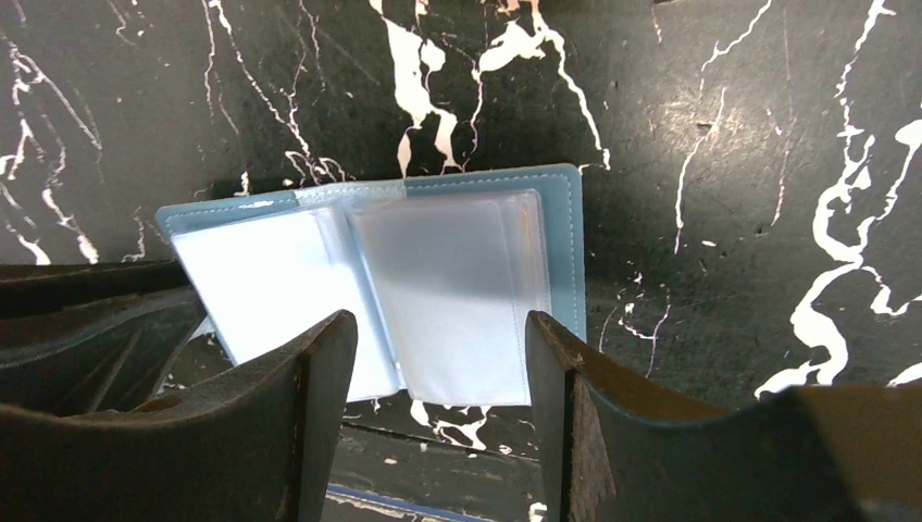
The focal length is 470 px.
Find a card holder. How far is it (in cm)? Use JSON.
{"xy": [439, 255], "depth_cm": 16.4}
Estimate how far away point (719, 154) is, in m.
0.140
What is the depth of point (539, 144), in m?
0.149
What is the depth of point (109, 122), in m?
0.178
